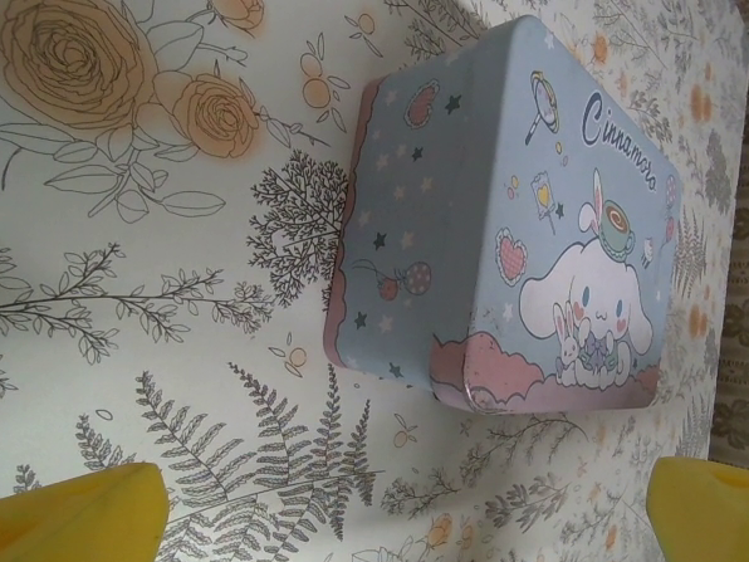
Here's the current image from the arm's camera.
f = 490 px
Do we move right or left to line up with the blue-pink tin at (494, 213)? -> right
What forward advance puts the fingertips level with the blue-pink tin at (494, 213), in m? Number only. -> 0.076
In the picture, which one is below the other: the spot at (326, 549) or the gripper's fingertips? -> the spot at (326, 549)
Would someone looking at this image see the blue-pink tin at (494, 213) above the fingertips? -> yes
